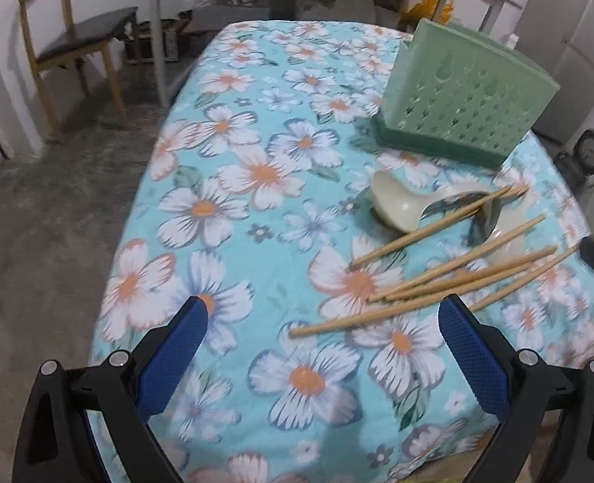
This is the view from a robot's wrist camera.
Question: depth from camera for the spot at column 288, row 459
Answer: 0.133 m.

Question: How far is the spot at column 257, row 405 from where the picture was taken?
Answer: 0.148 m.

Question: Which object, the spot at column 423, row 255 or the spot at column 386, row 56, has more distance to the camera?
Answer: The spot at column 386, row 56.

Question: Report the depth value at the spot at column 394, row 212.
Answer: 0.208 m.

